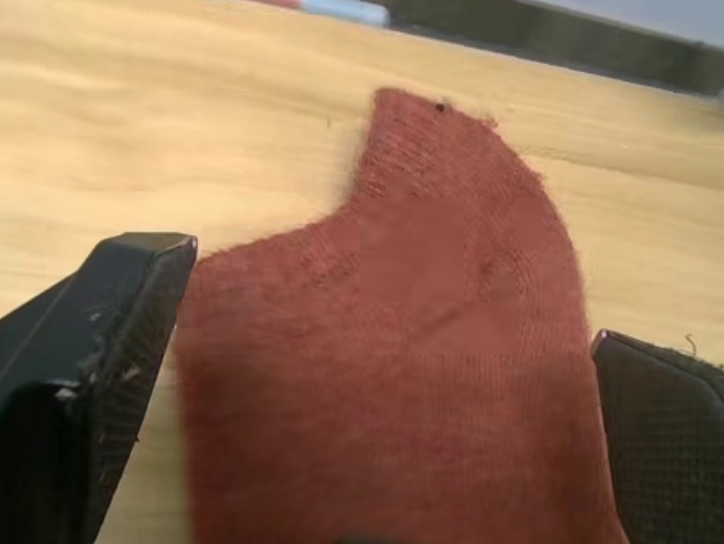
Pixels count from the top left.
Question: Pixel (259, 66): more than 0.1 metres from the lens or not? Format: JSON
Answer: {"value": true}

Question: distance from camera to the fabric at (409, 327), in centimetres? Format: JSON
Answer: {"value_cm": 11.8}

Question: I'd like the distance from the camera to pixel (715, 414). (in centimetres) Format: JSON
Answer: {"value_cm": 7.4}

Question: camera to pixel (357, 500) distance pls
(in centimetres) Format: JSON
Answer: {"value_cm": 10.3}

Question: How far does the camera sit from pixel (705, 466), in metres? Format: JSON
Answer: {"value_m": 0.074}

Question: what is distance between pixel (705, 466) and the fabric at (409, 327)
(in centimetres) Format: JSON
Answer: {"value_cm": 5.5}

